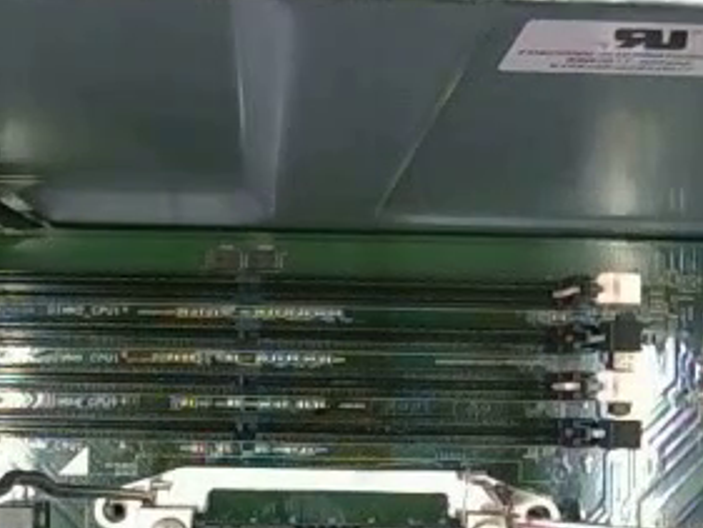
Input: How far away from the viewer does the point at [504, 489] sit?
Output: About 21.8 centimeters.
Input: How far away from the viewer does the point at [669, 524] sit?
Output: About 22.5 centimeters.
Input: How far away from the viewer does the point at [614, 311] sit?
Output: About 22.0 centimeters.
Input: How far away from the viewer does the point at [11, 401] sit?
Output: About 21.4 centimeters.
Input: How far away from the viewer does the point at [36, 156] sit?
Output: About 17.9 centimeters.
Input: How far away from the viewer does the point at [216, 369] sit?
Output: About 21.9 centimeters.
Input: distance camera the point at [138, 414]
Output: About 21.7 centimeters.
